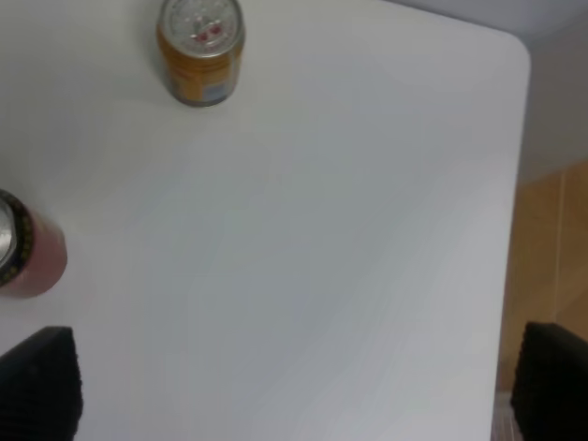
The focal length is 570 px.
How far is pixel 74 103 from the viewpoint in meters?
0.472

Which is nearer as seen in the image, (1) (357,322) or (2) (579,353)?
(2) (579,353)

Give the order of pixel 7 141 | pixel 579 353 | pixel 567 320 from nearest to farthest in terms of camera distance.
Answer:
pixel 579 353 < pixel 7 141 < pixel 567 320

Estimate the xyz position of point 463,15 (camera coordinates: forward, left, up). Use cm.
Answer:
(53.7, -15.9, 19.1)

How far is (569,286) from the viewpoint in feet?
4.291

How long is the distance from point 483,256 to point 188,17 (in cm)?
31.5

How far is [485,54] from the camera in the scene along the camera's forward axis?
54.1cm

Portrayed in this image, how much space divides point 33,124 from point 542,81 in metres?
0.537

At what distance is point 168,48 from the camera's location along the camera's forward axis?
40.8 centimetres

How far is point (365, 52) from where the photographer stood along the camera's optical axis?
1.711 feet

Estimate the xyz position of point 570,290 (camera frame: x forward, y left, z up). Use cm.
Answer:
(130.7, -62.7, -15.9)

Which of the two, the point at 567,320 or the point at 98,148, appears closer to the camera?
the point at 98,148

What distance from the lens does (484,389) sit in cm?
48.5

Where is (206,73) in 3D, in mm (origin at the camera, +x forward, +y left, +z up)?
(421, 64, 108)

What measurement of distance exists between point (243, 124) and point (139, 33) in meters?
0.118

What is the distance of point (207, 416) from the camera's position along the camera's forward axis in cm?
44.6

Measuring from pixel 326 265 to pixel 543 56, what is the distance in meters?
0.329

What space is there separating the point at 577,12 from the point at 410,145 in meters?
0.183

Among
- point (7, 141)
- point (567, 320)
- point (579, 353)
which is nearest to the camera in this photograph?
point (579, 353)

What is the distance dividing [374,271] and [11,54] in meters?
0.349

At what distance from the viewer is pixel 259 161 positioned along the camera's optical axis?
489 mm

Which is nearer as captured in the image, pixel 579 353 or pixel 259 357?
pixel 579 353

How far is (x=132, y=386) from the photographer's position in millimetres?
441
